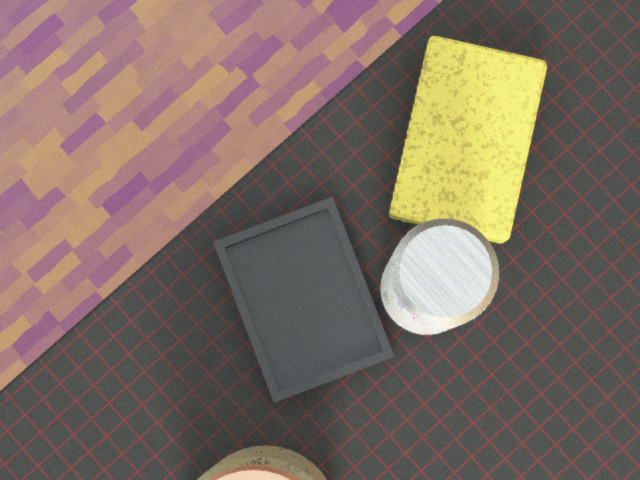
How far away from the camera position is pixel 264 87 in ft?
5.501

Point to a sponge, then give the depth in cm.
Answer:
(468, 137), 81.3 cm

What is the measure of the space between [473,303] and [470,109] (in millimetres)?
160

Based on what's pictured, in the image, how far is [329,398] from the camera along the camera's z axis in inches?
32.40

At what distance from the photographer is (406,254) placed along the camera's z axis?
0.697 metres

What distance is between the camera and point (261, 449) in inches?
30.23

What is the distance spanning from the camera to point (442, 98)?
0.815 m

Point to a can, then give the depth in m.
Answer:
[439, 277], 0.695 m

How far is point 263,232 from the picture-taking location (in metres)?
0.822

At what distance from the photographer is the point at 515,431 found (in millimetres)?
821

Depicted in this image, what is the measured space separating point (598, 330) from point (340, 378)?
0.497 feet

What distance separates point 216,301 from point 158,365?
0.163 ft

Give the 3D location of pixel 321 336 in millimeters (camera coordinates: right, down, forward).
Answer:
(1, 56, 823)

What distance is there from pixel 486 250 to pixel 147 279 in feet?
0.740

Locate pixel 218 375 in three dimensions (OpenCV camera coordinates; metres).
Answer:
(-0.058, 0.078, 0.824)

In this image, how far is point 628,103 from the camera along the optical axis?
0.839 meters
